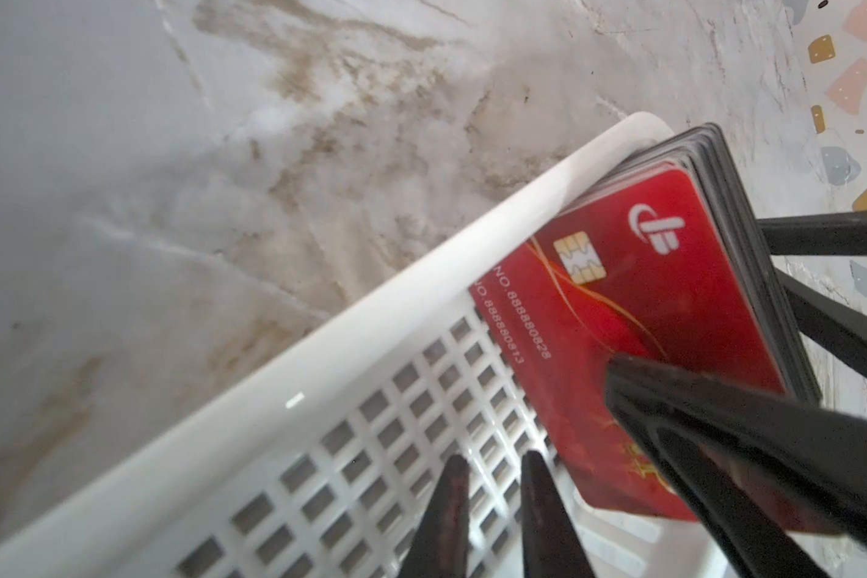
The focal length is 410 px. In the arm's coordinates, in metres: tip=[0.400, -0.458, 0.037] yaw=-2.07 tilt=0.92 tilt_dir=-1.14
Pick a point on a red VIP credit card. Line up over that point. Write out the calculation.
Red VIP credit card: at (634, 263)
Spot straight below the gripper: (475, 466)
Error right in the image ≈ 0.007 m
Error up in the image ≈ 0.043 m
Image right, in the arm's axes = (cos(yaw), sin(yaw)) = (cos(-2.07), sin(-2.07)) = (-0.479, -0.878)
Image up, in the arm's axes = (-sin(yaw), cos(yaw)) = (0.878, -0.479)
Move = error right × image right + error up × image up = 0.007 × (-0.479, -0.878) + 0.043 × (0.878, -0.479) = (0.034, -0.027) m
Target = tip + move = (0.400, -0.458) + (0.034, -0.027) = (0.434, -0.485) m
Distance to move = √(0.034² + (-0.027)²) = 0.043 m
Lined up before moving (within 0.02 m)? 0.043 ≥ 0.02, so no
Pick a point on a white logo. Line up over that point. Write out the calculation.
White logo: at (658, 228)
Spot straight below the gripper: (475, 466)
Error right in the image ≈ 0.006 m
Error up in the image ≈ 0.048 m
Image right, in the arm's axes = (cos(yaw), sin(yaw)) = (cos(-2.07), sin(-2.07)) = (-0.479, -0.878)
Image up, in the arm's axes = (-sin(yaw), cos(yaw)) = (0.878, -0.479)
Move = error right × image right + error up × image up = 0.006 × (-0.479, -0.878) + 0.048 × (0.878, -0.479) = (0.039, -0.028) m
Target = tip + move = (0.400, -0.458) + (0.039, -0.028) = (0.439, -0.486) m
Distance to move = √(0.039² + (-0.028)²) = 0.048 m
Lined up before moving (within 0.02 m)? 0.048 ≥ 0.02, so no
